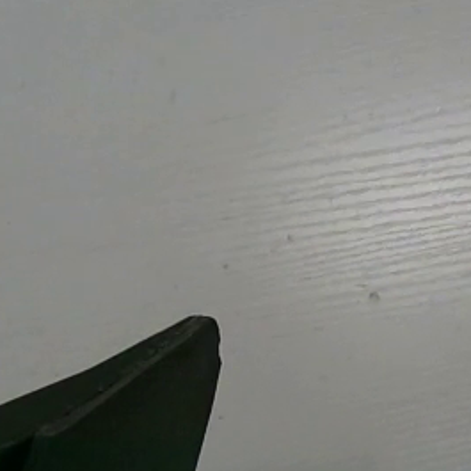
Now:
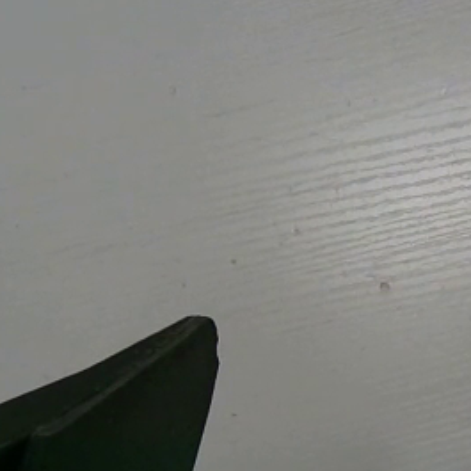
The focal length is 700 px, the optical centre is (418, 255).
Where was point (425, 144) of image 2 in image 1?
[419, 159]
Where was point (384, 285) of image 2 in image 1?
[374, 295]
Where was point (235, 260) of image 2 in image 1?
[227, 265]
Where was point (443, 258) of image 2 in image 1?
[432, 271]
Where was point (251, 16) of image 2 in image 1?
[252, 26]
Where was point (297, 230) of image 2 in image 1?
[290, 238]
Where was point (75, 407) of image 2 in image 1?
on the gripper
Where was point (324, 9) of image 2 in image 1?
[324, 23]
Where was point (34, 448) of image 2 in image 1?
on the gripper
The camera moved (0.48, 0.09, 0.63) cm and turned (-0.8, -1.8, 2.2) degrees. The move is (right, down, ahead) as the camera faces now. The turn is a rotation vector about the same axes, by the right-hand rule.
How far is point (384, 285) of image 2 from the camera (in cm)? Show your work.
In image 1: (374, 295)
Lens distortion: small
Corrected for the turn = (374, 295) rotated by (0.8, 1.8, -2.2) degrees = (397, 286)
Parallax in x = 397 - 384 = 13 px
Pixels from centre = 397 - 418 = -21 px
Depth = (focal length × move right - pixels from centre × move ahead) / parallax = (700 × 0.48 - (-21) × 0.63) / 13 = (336 - (-13.23)) / 13 = 349.23 / 13 = 26.9 cm
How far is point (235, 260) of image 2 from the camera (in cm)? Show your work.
In image 1: (227, 265)
Lens distortion: small
Corrected for the turn = (227, 265) rotated by (0.8, 1.8, -2.2) degrees = (251, 262)
Parallax in x = 251 - 235 = 16 px
Pixels from centre = 251 - 418 = -167 px
Depth = (focal length × move right - pixels from centre × move ahead) / parallax = (700 × 0.48 - (-167) × 0.63) / 16 = (336 - (-105.21)) / 16 = 441.21 / 16 = 27.6 cm
